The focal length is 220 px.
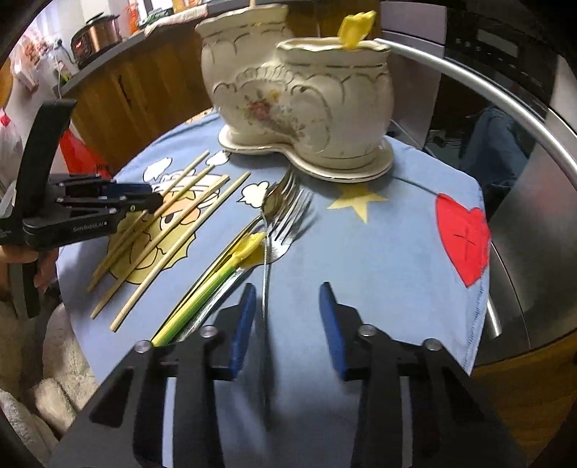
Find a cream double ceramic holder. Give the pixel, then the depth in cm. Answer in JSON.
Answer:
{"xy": [299, 100], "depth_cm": 12.5}

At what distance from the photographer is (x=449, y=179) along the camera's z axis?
0.581ft

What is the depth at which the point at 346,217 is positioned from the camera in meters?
0.164

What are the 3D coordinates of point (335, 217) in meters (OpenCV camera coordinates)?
(0.037, -0.014, 0.166)

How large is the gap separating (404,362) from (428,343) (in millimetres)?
13

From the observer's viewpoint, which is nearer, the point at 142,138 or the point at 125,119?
the point at 125,119

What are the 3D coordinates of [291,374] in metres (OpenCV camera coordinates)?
(0.003, 0.077, 0.107)

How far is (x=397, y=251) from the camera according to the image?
0.469 feet

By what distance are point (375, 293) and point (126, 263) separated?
206 millimetres

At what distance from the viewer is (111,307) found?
139 mm

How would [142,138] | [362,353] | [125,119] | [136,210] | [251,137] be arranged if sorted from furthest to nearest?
1. [142,138]
2. [125,119]
3. [251,137]
4. [136,210]
5. [362,353]

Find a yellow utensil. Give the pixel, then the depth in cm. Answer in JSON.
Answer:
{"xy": [245, 248], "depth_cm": 14.9}

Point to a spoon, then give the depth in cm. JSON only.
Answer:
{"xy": [272, 201], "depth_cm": 16.9}

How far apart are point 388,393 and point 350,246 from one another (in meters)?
0.112

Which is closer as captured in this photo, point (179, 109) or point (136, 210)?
point (136, 210)

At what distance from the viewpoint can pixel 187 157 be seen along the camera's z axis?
24.6 centimetres

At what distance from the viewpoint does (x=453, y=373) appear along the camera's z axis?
0.048 metres

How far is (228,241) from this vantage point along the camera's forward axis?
0.167 metres

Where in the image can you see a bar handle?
(505, 107)

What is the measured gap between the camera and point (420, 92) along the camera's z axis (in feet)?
0.924

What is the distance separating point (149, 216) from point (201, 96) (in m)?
0.823
